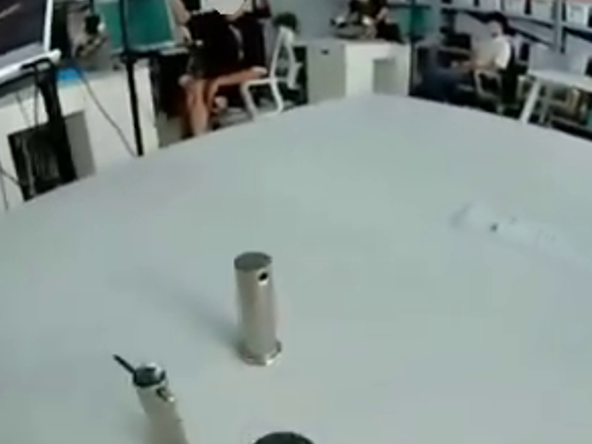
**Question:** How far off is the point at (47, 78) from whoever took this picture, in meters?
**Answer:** I'd say 0.688 m.

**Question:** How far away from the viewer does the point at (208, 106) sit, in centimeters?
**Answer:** I'd say 229.0 cm.

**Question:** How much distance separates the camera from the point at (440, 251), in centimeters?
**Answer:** Looks like 35.2 cm.

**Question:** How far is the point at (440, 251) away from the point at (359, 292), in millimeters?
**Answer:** 96 mm

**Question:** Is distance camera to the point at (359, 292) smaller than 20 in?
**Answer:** Yes

